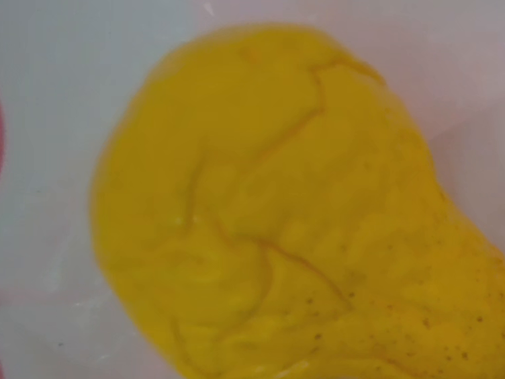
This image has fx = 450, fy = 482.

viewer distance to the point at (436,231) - 7.5 cm
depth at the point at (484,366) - 7.4 cm
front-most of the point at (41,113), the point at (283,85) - the point at (283,85)
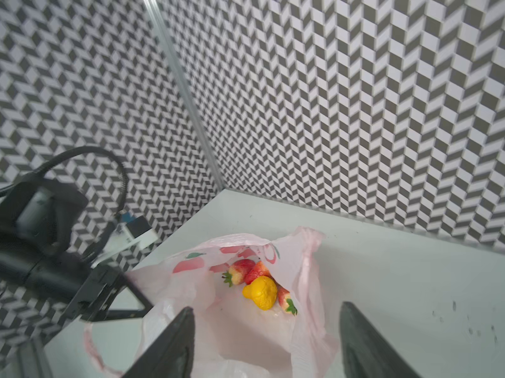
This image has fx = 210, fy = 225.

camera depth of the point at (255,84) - 59.0 cm
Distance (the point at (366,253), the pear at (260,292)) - 27.8 cm
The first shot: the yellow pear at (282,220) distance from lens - 7.3 cm
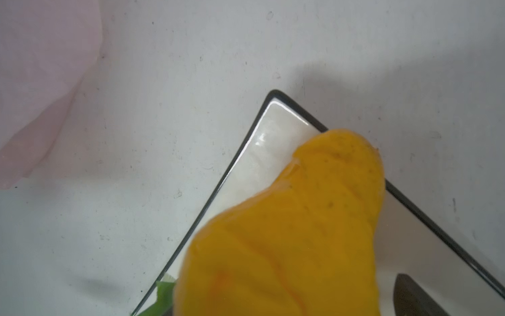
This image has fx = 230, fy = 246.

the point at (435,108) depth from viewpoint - 9.0 cm
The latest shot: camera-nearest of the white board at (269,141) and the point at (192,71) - the white board at (269,141)
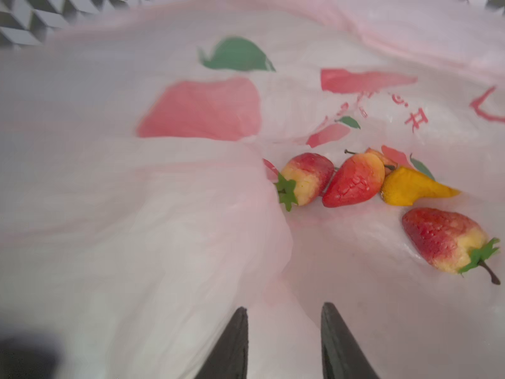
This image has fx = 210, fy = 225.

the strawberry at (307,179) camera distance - 22.9 cm
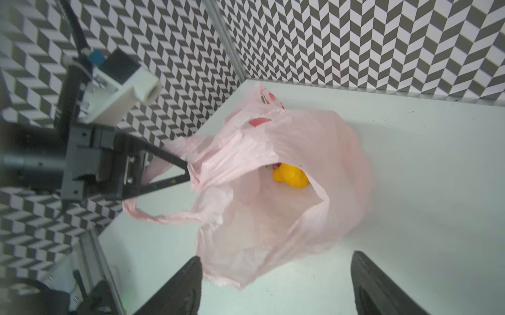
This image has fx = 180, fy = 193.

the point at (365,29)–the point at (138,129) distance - 66.2 cm
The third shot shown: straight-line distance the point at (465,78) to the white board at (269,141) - 9.2 cm
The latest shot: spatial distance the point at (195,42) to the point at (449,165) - 73.2 cm
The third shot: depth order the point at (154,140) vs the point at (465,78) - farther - the point at (154,140)
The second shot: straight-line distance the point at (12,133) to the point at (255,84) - 60.5 cm
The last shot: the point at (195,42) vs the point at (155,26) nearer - the point at (155,26)
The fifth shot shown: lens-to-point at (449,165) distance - 30.2 cm
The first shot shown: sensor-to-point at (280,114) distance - 7.3 cm
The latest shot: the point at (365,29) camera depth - 38.0 cm
